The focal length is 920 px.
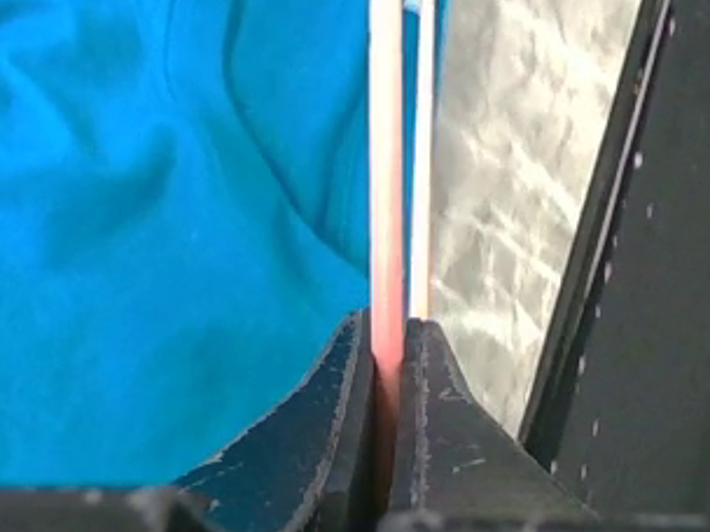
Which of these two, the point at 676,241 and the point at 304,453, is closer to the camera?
the point at 304,453

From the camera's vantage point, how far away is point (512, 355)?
0.856ft

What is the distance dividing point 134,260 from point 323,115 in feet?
0.239

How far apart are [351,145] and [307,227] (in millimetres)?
34

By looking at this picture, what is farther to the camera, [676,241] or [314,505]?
[676,241]

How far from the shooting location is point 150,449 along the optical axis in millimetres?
202

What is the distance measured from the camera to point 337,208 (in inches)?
9.76

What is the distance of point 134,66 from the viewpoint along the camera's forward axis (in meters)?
0.232

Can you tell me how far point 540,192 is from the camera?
282 millimetres

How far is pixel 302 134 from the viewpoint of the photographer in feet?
0.833

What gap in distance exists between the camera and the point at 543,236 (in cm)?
27.6

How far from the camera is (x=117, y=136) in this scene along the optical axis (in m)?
0.220

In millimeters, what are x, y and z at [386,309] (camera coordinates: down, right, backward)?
(6, 5, -129)

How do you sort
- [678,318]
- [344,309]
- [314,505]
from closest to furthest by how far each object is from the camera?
1. [314,505]
2. [344,309]
3. [678,318]

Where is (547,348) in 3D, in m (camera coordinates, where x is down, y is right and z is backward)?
(0.024, 0.056, -0.263)

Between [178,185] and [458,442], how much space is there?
0.484 feet

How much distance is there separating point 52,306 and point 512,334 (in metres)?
0.126
